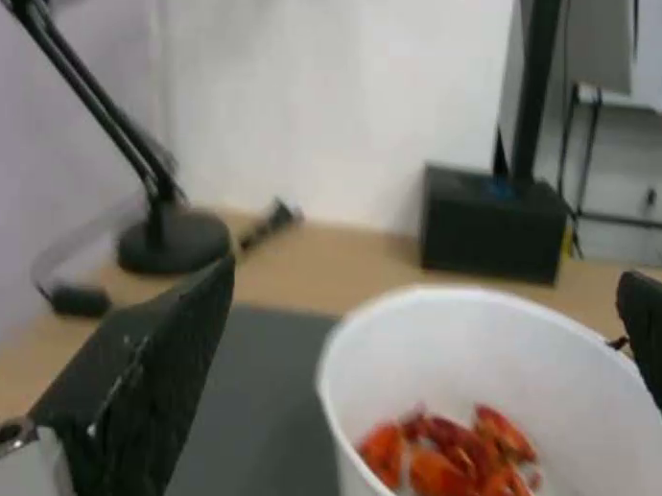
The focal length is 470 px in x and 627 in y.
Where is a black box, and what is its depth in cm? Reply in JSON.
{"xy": [483, 224], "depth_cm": 65.3}
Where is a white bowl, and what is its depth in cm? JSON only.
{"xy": [447, 349], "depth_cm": 39.6}
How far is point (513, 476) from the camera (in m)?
0.327
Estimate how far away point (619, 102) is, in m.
2.715
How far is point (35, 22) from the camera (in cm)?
52.4
